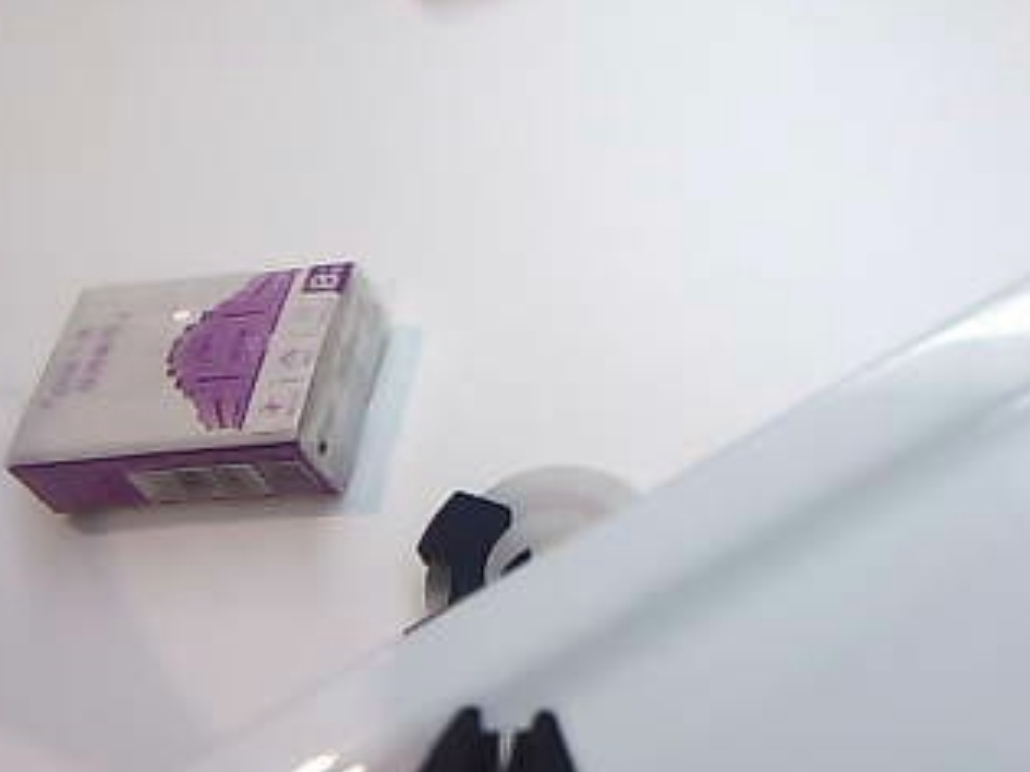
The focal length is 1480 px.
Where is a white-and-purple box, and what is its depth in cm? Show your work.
Position in the image: (220, 387)
Edge pixels: (32, 400), (374, 374)
Size in pixels = √((374 - 32)² + (400 - 374)²) = 343 px
True size ≈ 8.0 cm
Distance = focal length × true size / size in pixels = 1480 × 8.0 / 343 = 34.5 cm
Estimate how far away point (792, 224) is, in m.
0.380
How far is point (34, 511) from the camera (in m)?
0.371
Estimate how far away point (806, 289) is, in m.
0.362
